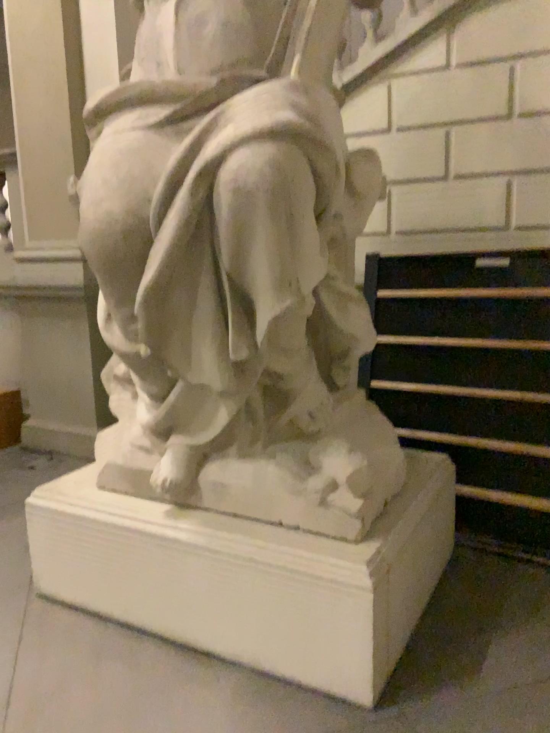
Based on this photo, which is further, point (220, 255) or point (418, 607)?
point (418, 607)

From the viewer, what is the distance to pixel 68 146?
14.1ft

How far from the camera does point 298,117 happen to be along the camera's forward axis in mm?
1927

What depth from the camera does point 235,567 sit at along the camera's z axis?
2.17 metres

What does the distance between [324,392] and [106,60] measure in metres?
3.08

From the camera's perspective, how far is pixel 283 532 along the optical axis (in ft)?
7.18

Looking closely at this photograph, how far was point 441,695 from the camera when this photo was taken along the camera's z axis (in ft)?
6.64

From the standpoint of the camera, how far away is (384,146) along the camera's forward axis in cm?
367

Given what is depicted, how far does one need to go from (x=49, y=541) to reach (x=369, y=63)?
3.11 metres

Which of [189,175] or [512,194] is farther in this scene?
[512,194]

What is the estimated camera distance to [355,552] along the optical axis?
2.00m

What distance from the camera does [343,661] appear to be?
2.01 metres

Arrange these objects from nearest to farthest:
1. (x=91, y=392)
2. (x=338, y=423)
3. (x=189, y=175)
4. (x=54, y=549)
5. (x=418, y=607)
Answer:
(x=189, y=175), (x=338, y=423), (x=418, y=607), (x=54, y=549), (x=91, y=392)

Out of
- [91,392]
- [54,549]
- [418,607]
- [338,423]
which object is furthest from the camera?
[91,392]

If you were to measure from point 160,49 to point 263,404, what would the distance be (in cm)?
141

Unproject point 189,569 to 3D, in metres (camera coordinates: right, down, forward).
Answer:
(-0.32, 0.79, 2.28)

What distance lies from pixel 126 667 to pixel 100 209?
161 cm

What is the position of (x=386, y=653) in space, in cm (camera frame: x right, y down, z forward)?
(39, 101, 210)

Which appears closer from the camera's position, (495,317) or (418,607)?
(418,607)

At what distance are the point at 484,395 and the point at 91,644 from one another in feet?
7.00

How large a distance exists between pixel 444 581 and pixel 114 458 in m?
1.57

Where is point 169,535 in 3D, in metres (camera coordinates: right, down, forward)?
(-0.40, 0.67, 2.30)

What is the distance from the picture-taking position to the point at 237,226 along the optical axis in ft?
5.69
